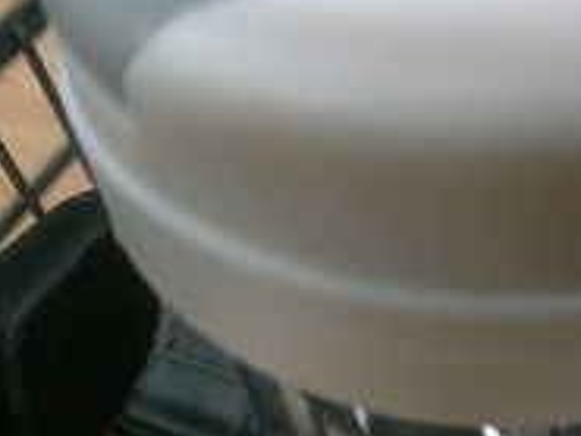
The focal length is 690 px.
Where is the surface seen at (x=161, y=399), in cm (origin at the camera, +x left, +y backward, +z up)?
(3.3, -18.7, -4.8)

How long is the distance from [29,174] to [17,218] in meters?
0.105

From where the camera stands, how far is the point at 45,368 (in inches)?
2.71

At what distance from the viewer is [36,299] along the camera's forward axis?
0.219 ft

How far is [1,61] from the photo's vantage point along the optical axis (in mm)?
158

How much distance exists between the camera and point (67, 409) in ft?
0.242

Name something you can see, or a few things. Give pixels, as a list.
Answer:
- white-lidded jar (510, 127)

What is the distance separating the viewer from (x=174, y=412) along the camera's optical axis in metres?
0.184

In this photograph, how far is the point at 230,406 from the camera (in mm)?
182

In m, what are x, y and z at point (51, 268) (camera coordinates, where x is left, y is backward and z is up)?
(0.024, -0.071, -0.005)

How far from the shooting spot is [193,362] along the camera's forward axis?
0.629 ft

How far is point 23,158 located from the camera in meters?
0.285

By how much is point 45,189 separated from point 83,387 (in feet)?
0.389
